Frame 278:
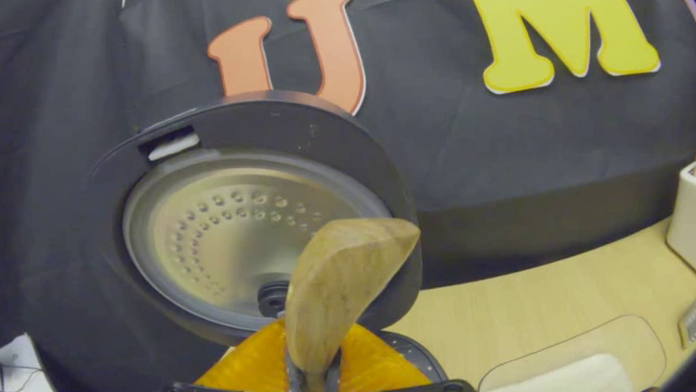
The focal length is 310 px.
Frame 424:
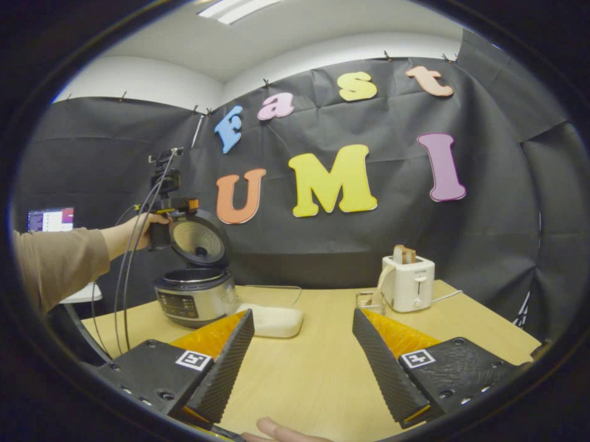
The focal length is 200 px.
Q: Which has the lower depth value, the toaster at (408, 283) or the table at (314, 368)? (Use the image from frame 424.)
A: the table
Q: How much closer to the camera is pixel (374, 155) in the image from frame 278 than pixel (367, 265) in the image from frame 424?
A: 0.617 metres
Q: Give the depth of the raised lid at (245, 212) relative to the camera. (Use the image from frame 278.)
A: 0.139 metres
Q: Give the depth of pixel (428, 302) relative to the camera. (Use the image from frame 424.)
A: 0.448 metres
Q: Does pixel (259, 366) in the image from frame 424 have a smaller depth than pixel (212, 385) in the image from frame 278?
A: no
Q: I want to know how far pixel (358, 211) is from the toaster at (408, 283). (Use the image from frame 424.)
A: 0.390 metres
